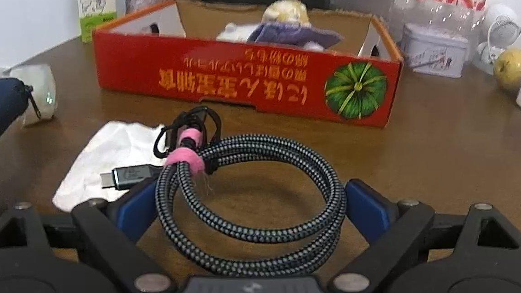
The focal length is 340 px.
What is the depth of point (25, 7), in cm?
74.8
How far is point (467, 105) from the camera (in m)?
0.374
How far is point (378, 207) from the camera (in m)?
0.103
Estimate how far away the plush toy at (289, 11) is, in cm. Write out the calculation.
Real span: about 4.9 cm
Endpoints: (265, 9), (307, 13)
Span in pixels = sqrt((307 - 265)^2 + (13 - 9)^2) = 42 px
Distance = focal length * real span / span in pixels = 340 * 4.9 / 42 = 39.7 cm
